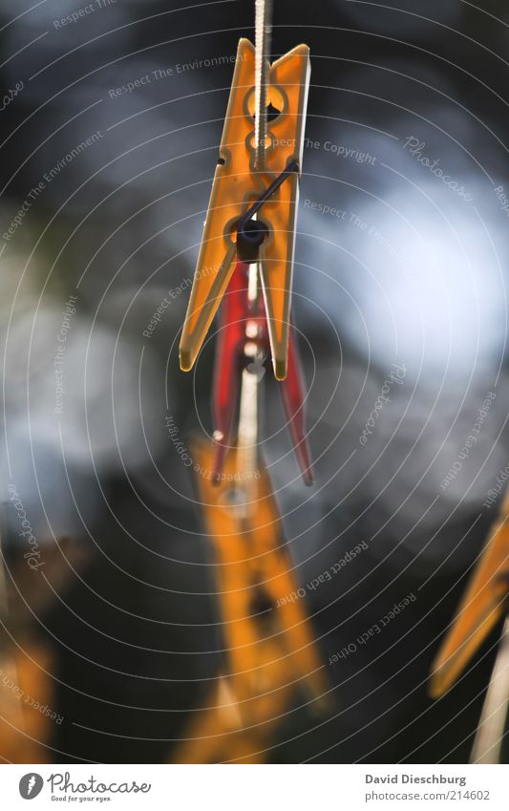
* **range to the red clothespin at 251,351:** 30 centimetres.
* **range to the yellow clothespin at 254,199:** 29 centimetres.
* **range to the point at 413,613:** 30 centimetres.
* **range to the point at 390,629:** 30 centimetres.
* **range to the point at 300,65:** 31 centimetres.
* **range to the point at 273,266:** 29 centimetres.
